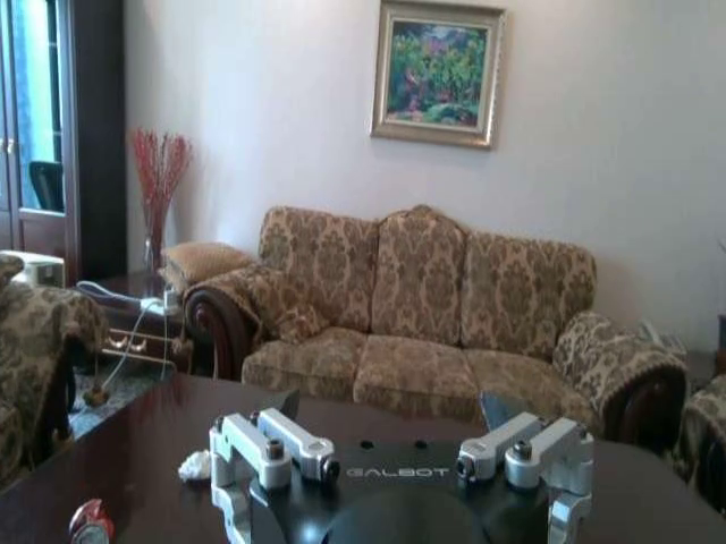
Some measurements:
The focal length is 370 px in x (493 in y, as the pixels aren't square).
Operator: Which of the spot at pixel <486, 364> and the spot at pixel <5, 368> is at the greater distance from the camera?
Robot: spot at pixel <486, 364>
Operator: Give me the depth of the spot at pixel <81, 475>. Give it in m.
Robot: 0.85
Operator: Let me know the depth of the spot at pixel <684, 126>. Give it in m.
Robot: 2.32
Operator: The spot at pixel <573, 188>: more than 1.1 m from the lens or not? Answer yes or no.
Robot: yes
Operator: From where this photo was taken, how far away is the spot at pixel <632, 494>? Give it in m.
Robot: 1.02
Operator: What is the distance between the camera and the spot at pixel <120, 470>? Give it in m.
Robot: 0.88
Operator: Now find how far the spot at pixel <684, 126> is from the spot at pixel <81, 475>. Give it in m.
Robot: 3.22
